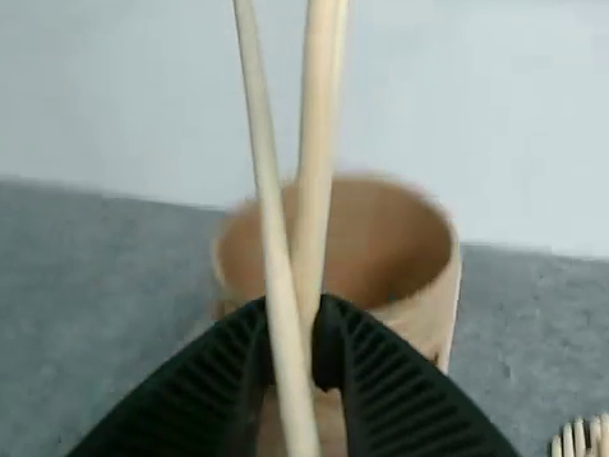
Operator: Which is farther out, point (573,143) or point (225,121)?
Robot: Point (225,121).
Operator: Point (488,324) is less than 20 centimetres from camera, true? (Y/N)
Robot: N.
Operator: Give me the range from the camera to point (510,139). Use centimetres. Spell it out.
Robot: Forty centimetres.
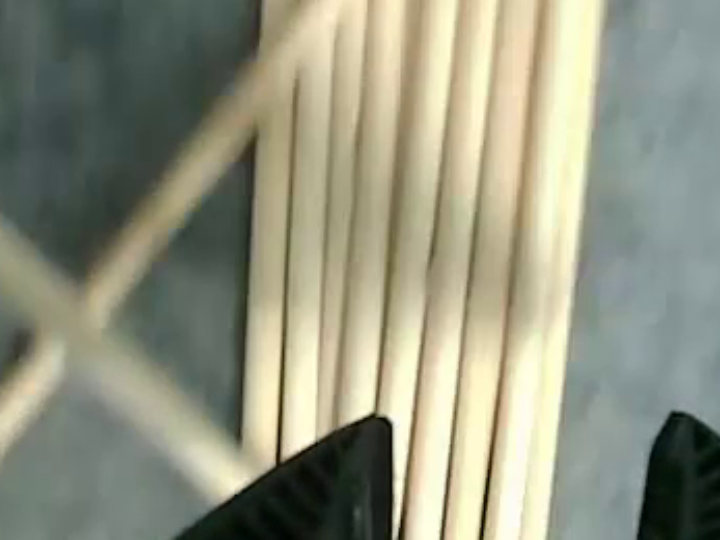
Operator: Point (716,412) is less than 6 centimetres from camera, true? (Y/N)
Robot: N.
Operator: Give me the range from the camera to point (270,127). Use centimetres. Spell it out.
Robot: Fifteen centimetres.
